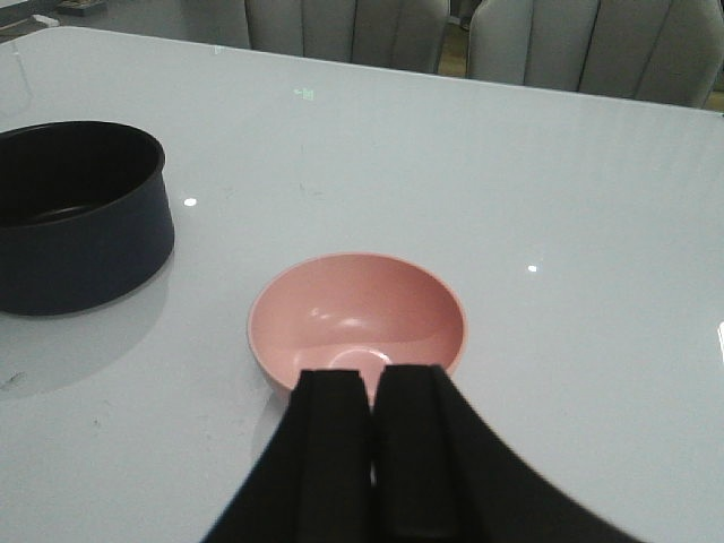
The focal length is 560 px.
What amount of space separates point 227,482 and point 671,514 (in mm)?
247

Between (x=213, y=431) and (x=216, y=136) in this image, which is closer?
(x=213, y=431)

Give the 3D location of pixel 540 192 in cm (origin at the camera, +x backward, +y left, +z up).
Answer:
(-58.5, -19.0, 6.9)

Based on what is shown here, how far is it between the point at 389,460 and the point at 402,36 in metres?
1.295

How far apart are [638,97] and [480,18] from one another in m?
0.360

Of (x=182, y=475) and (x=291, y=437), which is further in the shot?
(x=182, y=475)

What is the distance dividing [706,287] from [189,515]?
16.90 inches

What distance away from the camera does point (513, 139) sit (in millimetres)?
686

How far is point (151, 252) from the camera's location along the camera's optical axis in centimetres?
44.6

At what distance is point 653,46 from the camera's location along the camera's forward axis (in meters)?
1.094

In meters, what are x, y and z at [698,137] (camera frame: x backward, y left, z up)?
(-0.702, -0.425, 0.151)

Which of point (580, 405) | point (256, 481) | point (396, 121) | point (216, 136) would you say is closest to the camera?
point (256, 481)

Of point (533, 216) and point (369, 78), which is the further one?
point (369, 78)

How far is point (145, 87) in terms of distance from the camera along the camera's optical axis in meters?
0.798

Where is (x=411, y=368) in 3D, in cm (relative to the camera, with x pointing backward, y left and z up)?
(-11.0, -1.0, -2.2)

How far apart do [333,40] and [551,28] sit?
0.506m

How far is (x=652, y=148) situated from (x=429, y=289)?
451mm

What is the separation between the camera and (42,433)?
13.40 inches

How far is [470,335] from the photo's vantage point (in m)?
0.415

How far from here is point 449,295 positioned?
363mm

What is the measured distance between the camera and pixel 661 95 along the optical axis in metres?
1.097

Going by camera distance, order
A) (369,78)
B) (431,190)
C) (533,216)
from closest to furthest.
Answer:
(533,216) < (431,190) < (369,78)

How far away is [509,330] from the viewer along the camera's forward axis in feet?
1.377
